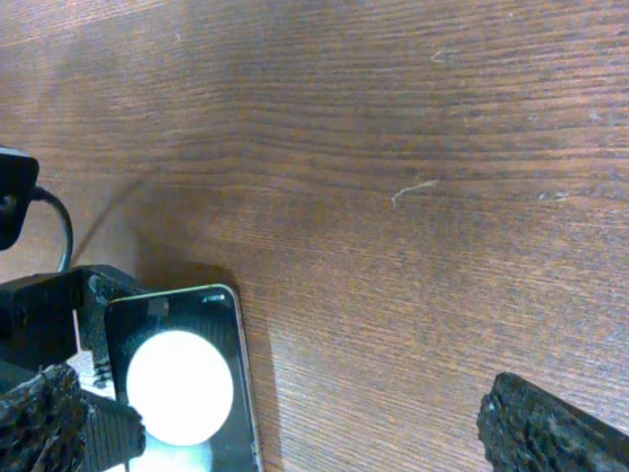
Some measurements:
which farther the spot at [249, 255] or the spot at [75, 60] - the spot at [75, 60]
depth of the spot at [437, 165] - 172 millimetres
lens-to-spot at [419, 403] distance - 174 millimetres
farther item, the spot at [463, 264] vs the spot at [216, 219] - the spot at [216, 219]
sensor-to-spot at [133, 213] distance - 257 millimetres
